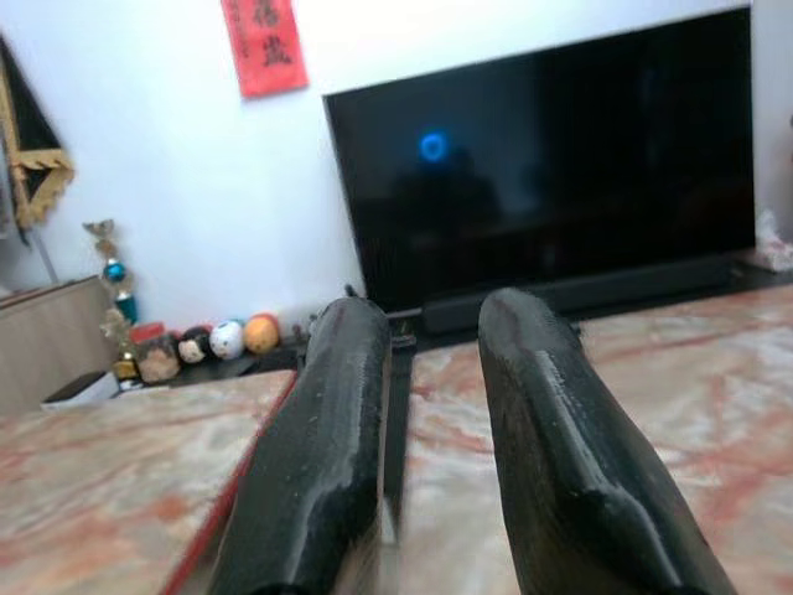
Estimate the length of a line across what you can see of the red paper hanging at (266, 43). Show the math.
Actual span ≈ 19.8 cm
Edge pixels: (232, 51), (299, 36)
Apparent span = √((299 - 232)² + (51 - 36)²) = 69 px
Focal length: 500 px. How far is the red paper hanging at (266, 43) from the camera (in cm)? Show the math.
Depth = focal length × actual span / apparent span = 500 × 19.8 / 69 = 143.5 cm
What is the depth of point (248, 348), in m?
1.567
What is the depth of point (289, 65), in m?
1.422
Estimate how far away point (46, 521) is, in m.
0.555
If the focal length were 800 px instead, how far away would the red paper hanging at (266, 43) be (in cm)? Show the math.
Depth = focal length × actual span / apparent span = 800 × 19.8 / 69 = 229.6 cm
